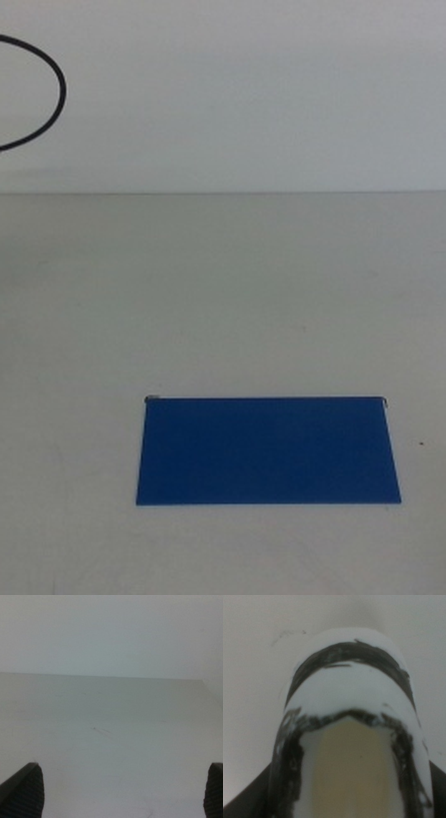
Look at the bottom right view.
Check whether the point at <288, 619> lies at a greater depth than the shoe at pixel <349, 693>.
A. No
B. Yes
B
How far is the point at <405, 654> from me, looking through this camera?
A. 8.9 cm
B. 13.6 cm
B
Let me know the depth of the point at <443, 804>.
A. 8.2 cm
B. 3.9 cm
A
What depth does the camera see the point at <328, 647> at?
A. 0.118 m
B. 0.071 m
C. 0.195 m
A
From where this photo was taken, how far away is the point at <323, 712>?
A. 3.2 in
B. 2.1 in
A
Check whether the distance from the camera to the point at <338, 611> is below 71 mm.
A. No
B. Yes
A
